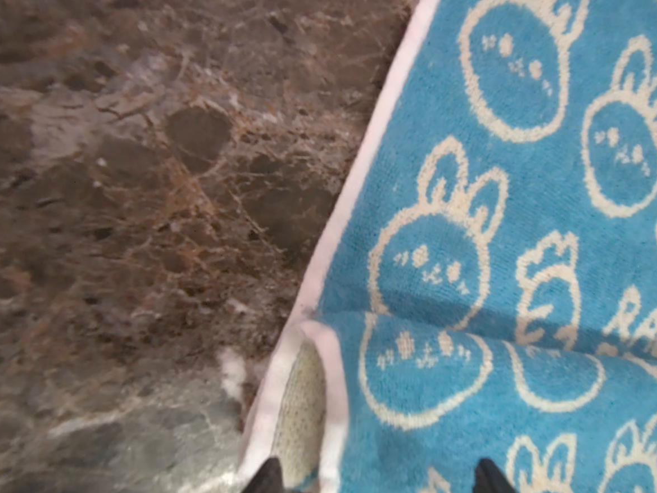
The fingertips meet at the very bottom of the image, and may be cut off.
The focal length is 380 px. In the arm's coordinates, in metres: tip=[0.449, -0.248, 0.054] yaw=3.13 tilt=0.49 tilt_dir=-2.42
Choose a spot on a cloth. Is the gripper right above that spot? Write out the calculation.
Cloth: pixel (620, 102)
Where the gripper would land: (355, 453)
Error right in the picture: about 0.122 m
Error up in the picture: about 0.103 m
Picture right, in the arm's axes = (cos(yaw), sin(yaw)) = (cos(3.13), sin(3.13)) = (-1.000, 0.012)
Picture up, in the arm's axes = (-sin(yaw), cos(yaw)) = (-0.012, -1.000)
Move = error right * picture right + error up * picture up = 0.122 * (-1.000, 0.012) + 0.103 * (-0.012, -1.000) = (-0.123, -0.102) m
Goal = tip + move = (0.449, -0.248) + (-0.123, -0.102) = (0.326, -0.350) m
Distance to move = sqrt((-0.123)^2 + (-0.102)^2) = 0.160 m
Lined up (within 0.02 m)? 0.160 >= 0.02, so no
